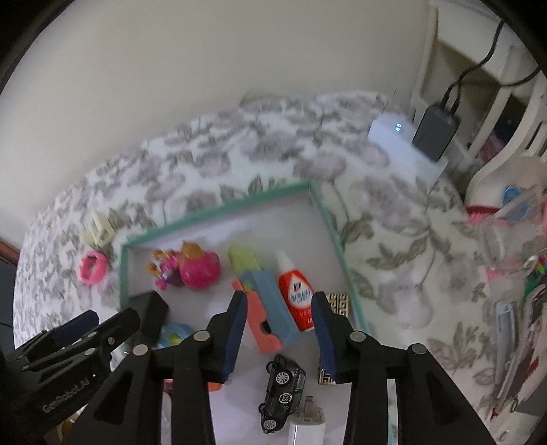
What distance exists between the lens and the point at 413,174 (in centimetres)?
22.4

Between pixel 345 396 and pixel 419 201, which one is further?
pixel 419 201

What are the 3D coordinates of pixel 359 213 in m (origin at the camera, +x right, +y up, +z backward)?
(0.088, 0.030, -0.212)

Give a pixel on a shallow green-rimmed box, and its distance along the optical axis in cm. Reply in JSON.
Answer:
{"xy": [219, 210], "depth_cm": 20.5}

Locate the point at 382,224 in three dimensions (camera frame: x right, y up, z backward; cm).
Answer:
(11.2, 1.8, -20.5)

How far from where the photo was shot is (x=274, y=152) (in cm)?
25.8

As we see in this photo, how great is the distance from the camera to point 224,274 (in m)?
0.202

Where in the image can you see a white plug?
[307,424]

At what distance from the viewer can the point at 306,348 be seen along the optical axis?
167mm

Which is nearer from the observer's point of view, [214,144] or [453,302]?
[453,302]

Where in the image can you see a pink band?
[91, 267]

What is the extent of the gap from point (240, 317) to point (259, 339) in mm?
71

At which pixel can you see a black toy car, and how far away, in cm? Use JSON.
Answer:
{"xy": [283, 390], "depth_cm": 12.8}

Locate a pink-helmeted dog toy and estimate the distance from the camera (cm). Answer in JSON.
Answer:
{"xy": [191, 267], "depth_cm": 17.2}

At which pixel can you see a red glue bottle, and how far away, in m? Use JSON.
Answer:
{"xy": [295, 294], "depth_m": 0.167}

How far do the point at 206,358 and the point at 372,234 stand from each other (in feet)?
0.625

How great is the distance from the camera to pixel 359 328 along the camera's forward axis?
156 mm

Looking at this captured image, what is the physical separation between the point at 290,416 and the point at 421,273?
0.181m

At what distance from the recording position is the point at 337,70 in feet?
0.930

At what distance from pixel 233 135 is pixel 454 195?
1.087ft

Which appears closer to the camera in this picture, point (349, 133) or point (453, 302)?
point (453, 302)

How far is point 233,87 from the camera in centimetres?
30.1

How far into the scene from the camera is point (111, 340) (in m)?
0.091
